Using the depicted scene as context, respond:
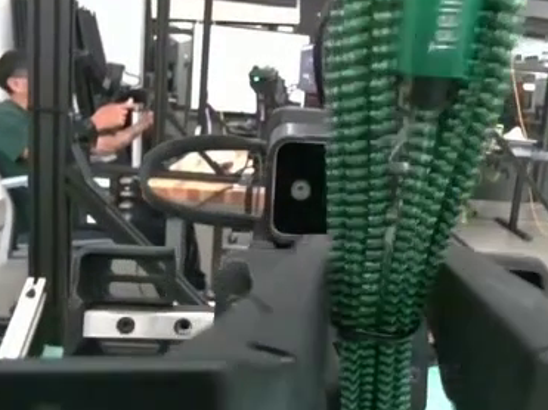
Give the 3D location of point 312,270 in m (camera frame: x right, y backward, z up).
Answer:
(0.007, -0.085, -0.011)

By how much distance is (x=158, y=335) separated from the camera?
190mm

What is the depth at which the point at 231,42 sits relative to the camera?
13.725 ft

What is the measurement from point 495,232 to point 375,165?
4360 millimetres

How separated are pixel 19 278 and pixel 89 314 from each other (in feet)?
9.188

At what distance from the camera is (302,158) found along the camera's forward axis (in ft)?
0.663

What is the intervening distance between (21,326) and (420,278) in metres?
0.556

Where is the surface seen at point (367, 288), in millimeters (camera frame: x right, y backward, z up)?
(17, -89, -15)

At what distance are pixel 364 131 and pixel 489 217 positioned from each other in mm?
4686

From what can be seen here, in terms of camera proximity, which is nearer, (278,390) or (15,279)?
(278,390)

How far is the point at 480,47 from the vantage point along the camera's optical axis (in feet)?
0.220

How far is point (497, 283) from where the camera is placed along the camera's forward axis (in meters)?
0.074

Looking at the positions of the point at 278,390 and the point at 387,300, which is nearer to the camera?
the point at 278,390

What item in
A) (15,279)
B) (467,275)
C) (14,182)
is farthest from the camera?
(15,279)

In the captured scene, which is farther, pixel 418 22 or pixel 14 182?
pixel 14 182

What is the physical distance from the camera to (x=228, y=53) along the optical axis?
4.193 metres

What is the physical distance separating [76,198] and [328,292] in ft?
1.722

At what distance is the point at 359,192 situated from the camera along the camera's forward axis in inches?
3.21

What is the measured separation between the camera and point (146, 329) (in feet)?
0.623

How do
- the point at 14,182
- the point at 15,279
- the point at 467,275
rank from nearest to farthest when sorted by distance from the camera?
the point at 467,275 → the point at 14,182 → the point at 15,279

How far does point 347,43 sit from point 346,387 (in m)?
0.069

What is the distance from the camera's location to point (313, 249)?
95 mm

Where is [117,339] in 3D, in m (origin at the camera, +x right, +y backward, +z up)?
(-0.057, -0.190, -0.050)
